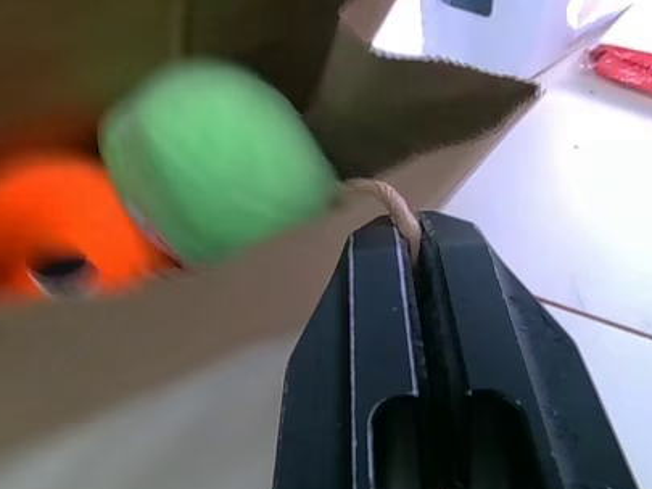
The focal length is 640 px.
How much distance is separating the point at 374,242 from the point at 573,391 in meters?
0.032

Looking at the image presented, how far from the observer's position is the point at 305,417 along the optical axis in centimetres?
6.4

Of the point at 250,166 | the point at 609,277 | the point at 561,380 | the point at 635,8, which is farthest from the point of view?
the point at 635,8

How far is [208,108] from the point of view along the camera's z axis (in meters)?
0.195

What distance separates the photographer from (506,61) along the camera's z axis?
400 mm

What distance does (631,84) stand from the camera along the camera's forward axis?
0.404 m

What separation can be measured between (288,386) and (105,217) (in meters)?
0.170

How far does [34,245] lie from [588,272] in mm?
234

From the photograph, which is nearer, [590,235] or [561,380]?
[561,380]

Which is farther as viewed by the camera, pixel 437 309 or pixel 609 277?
pixel 609 277

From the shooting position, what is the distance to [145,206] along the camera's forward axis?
0.636 feet

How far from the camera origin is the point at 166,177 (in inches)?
7.35

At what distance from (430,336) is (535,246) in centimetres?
25.1

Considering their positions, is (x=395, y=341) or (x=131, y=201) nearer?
(x=395, y=341)

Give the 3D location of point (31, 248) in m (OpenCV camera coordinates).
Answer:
(-0.102, 0.001, 0.224)

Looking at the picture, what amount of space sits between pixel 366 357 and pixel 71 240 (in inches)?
7.10

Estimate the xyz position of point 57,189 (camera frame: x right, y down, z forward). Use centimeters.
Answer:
(-9.3, -2.0, 22.3)

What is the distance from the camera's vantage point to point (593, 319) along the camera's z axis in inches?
10.75

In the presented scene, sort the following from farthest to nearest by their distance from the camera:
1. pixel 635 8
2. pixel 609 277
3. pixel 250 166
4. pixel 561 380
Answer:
pixel 635 8, pixel 609 277, pixel 250 166, pixel 561 380

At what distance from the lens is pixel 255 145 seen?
0.192 meters

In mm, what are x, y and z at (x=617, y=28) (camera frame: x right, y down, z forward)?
(205, -152, 426)

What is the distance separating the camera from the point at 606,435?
0.060 metres

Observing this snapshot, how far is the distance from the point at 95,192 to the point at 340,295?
0.169 meters
